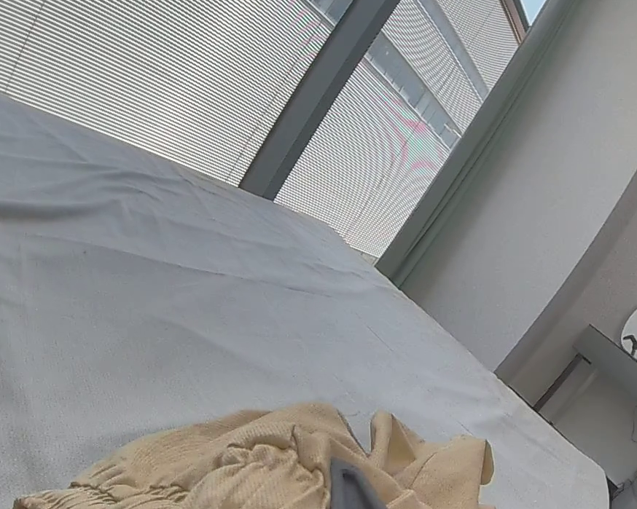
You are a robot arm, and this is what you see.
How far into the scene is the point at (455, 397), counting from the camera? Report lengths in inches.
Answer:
Depth: 28.3 inches.
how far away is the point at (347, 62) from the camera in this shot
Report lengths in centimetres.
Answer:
Approximately 136.5 centimetres.
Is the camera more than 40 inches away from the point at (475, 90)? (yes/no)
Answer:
Yes
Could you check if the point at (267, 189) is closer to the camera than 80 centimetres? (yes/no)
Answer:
No
